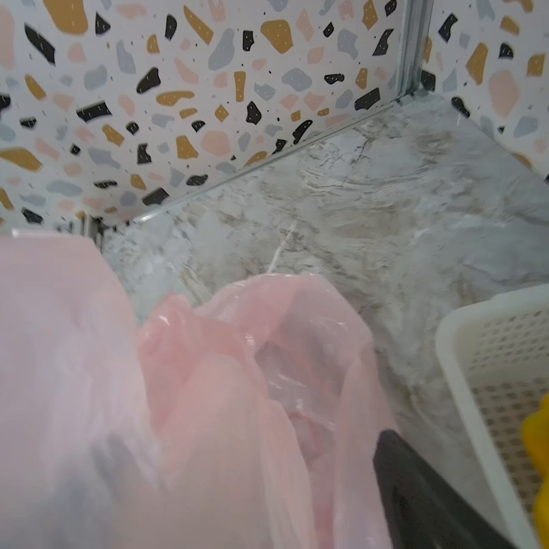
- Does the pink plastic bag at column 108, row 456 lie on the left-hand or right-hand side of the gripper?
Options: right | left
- left
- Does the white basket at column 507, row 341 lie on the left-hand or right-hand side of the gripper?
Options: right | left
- right
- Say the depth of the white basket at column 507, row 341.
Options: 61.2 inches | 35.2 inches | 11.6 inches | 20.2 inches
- 11.6 inches
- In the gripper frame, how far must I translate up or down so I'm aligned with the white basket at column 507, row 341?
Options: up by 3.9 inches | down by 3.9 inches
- down by 3.9 inches
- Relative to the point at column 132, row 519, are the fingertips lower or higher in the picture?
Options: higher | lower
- higher
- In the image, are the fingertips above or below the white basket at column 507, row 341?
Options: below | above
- below
